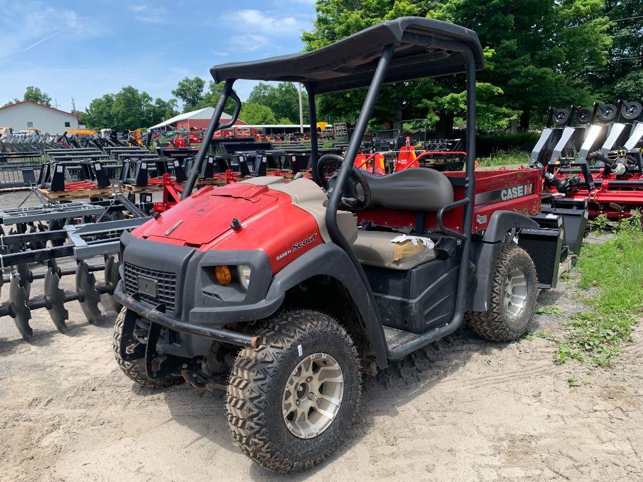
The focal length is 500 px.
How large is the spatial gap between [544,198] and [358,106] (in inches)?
496

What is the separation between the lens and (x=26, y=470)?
107 inches

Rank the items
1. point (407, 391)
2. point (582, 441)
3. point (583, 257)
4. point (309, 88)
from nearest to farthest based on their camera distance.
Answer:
point (582, 441), point (407, 391), point (309, 88), point (583, 257)

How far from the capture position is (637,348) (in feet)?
13.0

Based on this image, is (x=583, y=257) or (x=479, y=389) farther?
(x=583, y=257)

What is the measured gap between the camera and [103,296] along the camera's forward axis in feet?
19.1

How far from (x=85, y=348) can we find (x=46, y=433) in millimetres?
1317

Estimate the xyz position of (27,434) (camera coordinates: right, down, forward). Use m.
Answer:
(-1.80, 1.19, 3.06)

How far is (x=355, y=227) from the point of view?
116 inches

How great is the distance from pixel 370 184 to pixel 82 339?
9.59 feet

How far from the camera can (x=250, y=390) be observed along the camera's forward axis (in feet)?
7.86

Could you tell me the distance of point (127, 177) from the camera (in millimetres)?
10398

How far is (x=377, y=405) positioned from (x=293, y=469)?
2.91 ft

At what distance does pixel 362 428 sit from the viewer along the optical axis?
3035mm

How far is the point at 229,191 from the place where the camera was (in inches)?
120

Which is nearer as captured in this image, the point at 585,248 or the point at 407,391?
the point at 407,391

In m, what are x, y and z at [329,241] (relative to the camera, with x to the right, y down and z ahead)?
(0.04, 0.01, 2.66)

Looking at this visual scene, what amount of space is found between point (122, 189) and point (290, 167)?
4.48 metres

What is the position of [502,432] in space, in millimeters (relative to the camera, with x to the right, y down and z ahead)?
(1072, 1135, 2961)

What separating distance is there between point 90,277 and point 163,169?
667 cm

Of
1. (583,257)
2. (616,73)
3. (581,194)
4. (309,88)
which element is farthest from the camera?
(616,73)

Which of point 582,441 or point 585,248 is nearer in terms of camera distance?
point 582,441

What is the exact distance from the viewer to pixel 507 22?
22.4 meters
